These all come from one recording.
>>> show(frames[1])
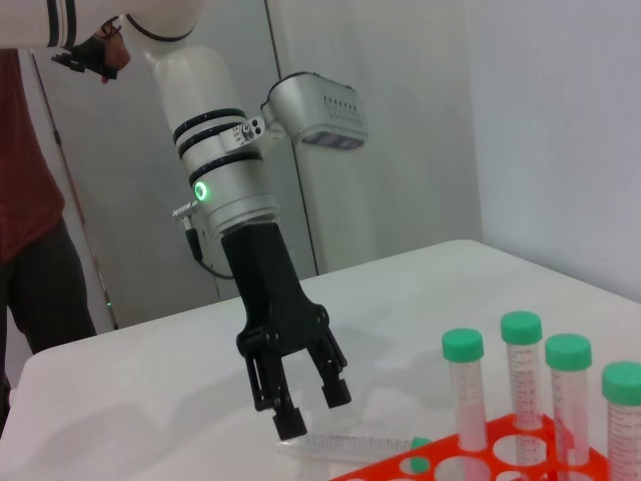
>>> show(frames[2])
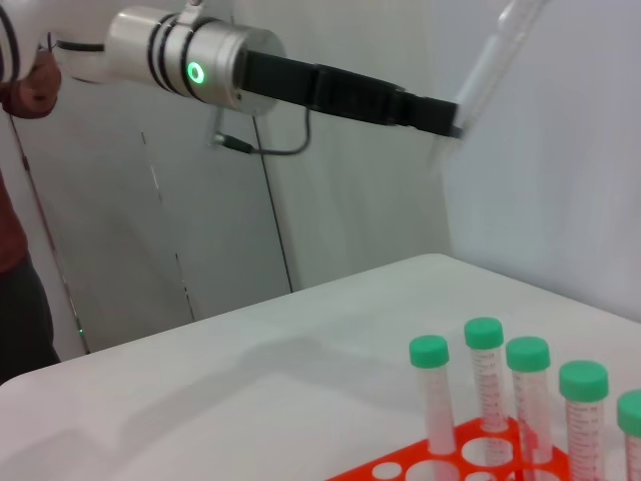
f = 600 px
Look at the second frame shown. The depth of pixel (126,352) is 69 centimeters.
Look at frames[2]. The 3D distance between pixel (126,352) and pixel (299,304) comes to 21 centimeters.
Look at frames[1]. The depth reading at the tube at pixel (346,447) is 43 centimeters.
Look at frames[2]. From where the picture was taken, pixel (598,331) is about 56 centimeters away.
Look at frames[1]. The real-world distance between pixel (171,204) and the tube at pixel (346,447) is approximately 139 centimeters.
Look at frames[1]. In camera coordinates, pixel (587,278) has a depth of 66 centimeters.
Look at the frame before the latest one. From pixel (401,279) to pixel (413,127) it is 43 centimeters.
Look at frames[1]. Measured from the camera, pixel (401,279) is 74 centimeters away.
